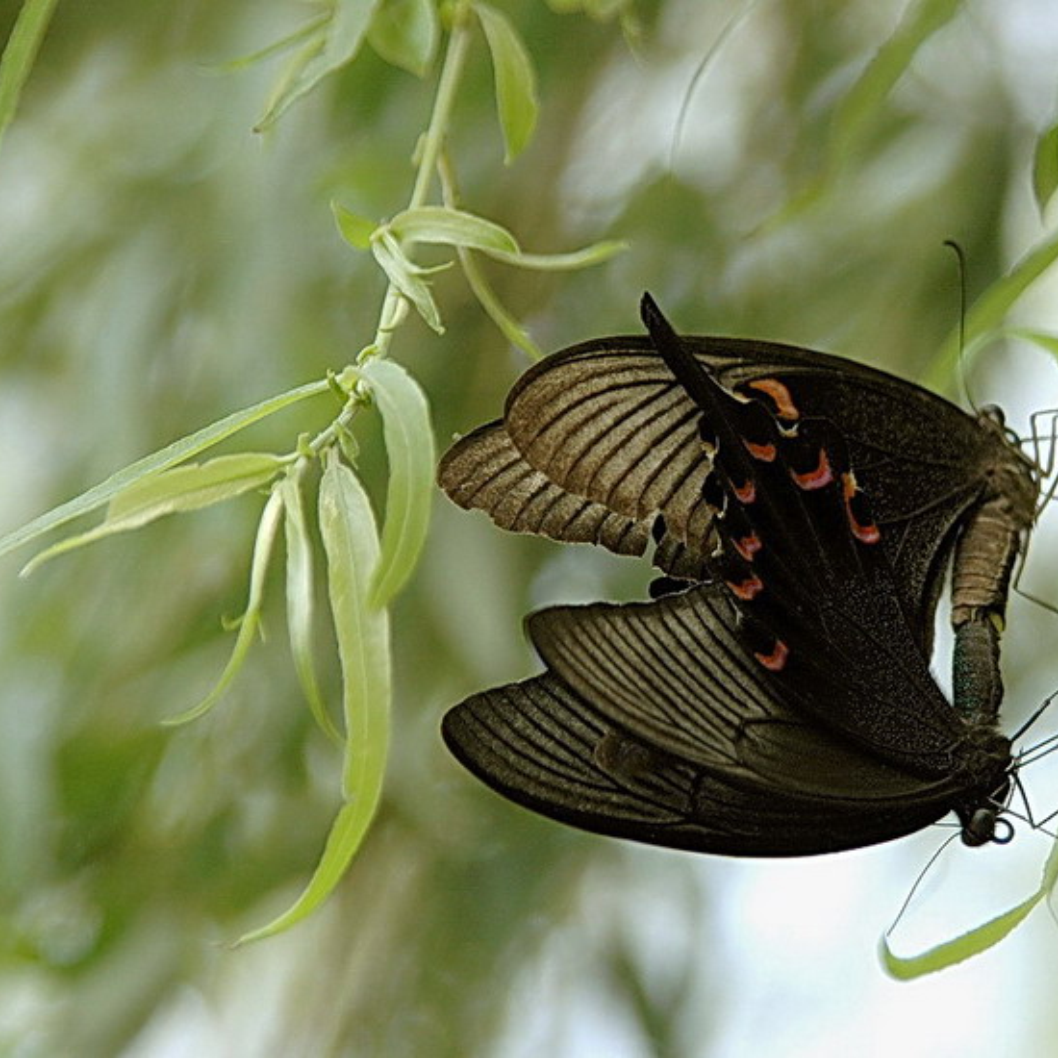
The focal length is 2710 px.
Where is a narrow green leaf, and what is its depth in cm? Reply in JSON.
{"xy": [360, 680], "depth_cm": 27.5}
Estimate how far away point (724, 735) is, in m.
0.295
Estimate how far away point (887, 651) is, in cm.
29.9
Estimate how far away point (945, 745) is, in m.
0.299
